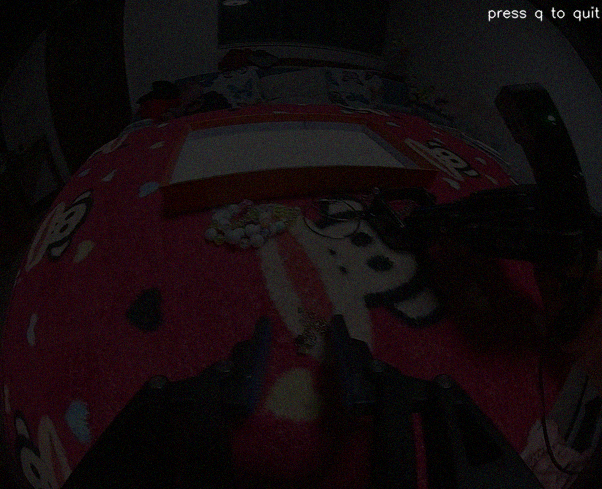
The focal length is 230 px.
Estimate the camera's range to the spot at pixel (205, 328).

12.5 cm

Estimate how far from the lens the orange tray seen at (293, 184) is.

20.1 cm

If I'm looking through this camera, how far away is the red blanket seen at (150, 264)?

15.0 cm

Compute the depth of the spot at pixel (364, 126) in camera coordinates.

35.0 cm

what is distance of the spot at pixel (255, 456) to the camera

8.2 cm

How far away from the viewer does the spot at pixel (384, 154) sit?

30.3 cm

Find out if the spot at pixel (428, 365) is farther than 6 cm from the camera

yes

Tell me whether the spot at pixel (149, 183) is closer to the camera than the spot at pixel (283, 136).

yes

